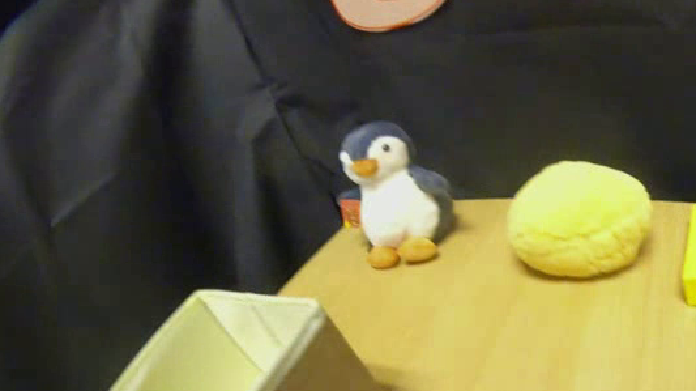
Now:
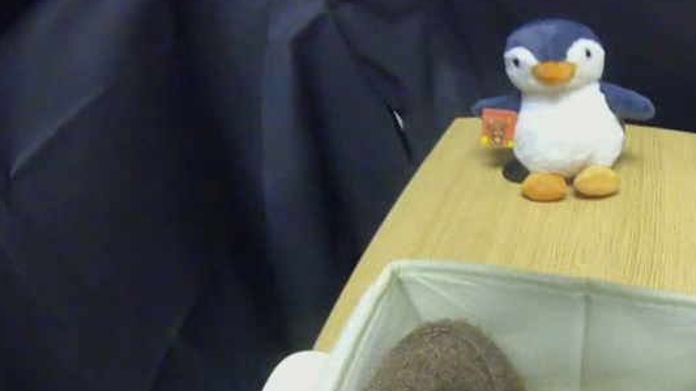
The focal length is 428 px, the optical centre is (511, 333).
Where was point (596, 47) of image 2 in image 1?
[395, 141]
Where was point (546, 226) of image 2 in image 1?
[374, 288]
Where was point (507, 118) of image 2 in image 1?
[354, 206]
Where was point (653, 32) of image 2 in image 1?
[502, 113]
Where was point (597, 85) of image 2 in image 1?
[405, 171]
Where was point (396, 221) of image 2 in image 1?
[289, 286]
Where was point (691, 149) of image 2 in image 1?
hidden
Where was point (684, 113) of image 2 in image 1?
hidden
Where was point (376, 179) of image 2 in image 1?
hidden
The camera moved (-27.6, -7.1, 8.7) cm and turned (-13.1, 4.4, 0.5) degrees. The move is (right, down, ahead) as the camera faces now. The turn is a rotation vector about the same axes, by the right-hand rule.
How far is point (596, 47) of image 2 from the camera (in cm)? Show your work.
Match in image 1: (395, 141)
Lens distortion: too large to triangulate
Depth by eye ≈ 32.9 cm
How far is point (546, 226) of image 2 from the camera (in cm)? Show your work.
Match in image 1: (374, 288)
Lens distortion: too large to triangulate
Depth by eye ≈ 44.8 cm
